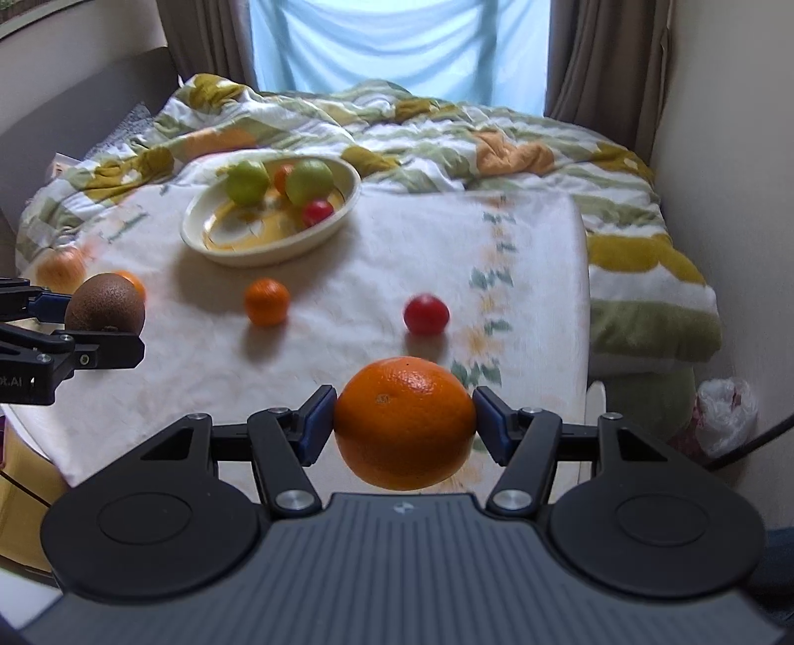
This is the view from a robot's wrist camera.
If this photo were flipped left-to-right, would the cherry tomato near (426,316) appear to the right or left of the round orange near (266,296)?
a: right
b: left
Answer:
b
Suppose the round orange near (266,296) leans over sideways onto the cherry tomato near (426,316). Which side of the round orange near (266,296) should be propped, right or left, camera's view?
a: left
b: right
Answer:
b
